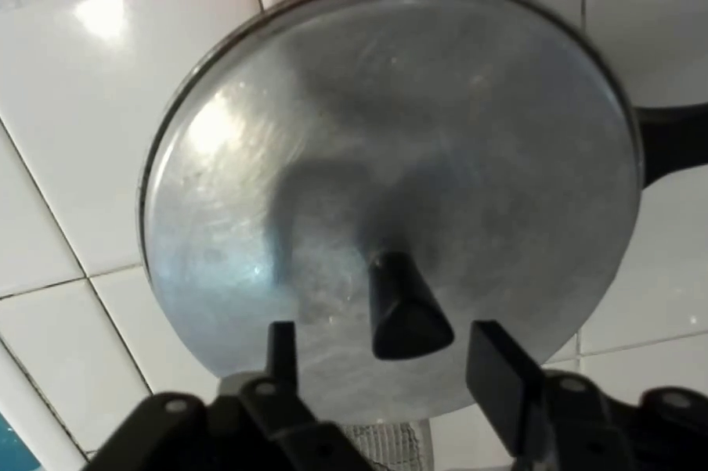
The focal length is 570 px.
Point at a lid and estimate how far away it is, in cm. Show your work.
Pixel: (263, 235)
Opposite edges: (142, 211), (637, 211)
Span in the image = 637 - 142 = 495 px
Physical span: about 14.9 cm
Distance = focal length * physical span / span in the image = 570 * 14.9 / 495 = 17.2 cm
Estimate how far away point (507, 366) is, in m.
0.139
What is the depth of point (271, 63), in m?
0.149
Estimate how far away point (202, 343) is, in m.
0.201
